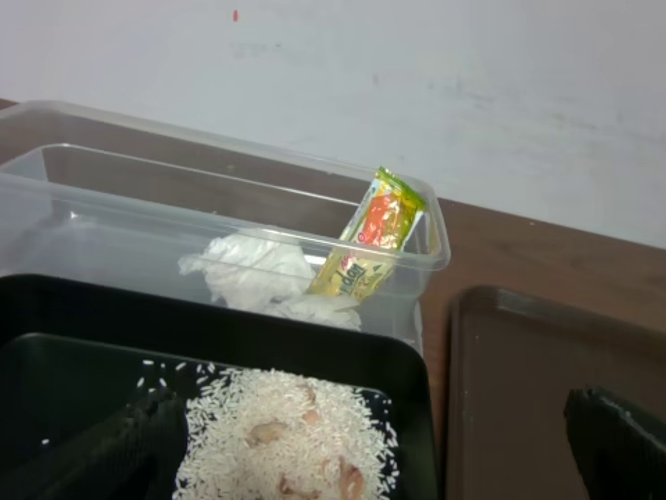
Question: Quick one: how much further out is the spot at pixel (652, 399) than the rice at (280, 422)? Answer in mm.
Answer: 78 mm

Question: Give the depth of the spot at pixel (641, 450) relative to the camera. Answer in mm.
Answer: 64 mm

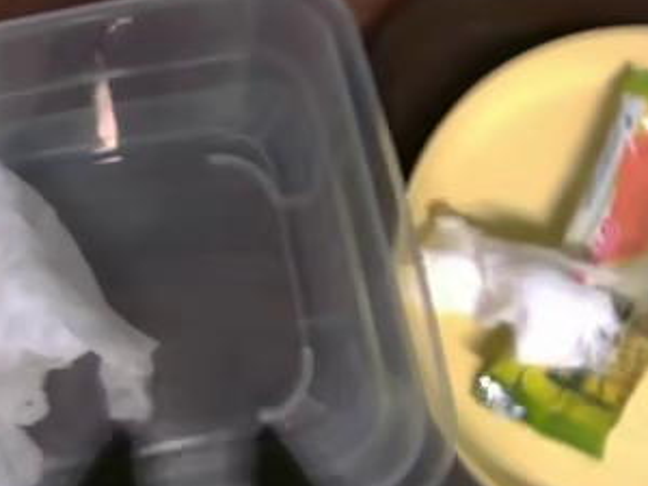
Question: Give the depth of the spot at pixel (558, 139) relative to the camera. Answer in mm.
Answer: 286 mm

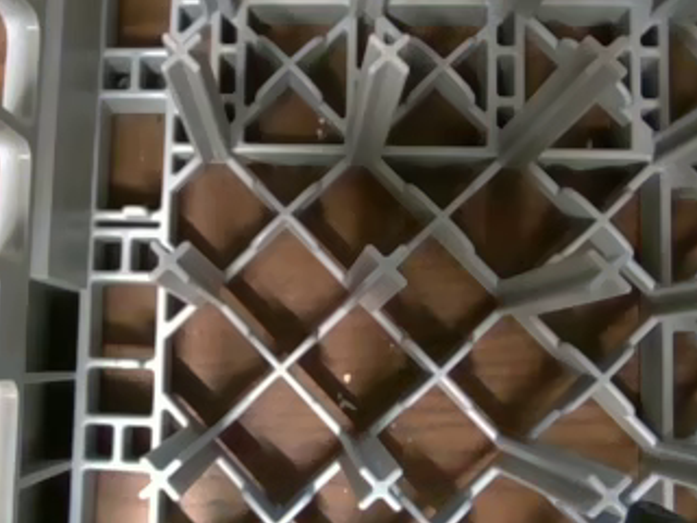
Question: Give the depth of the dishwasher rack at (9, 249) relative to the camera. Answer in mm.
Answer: 195 mm

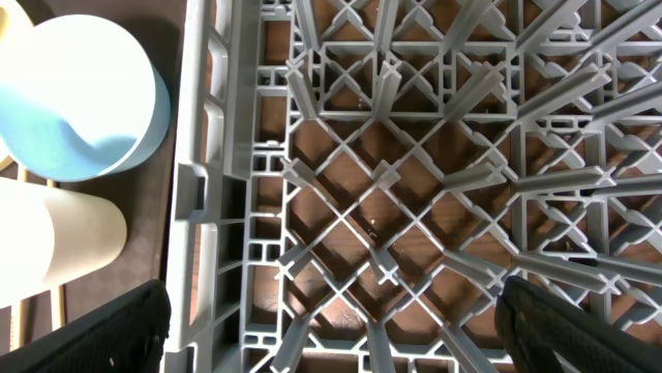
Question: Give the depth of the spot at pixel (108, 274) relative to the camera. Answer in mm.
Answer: 272 mm

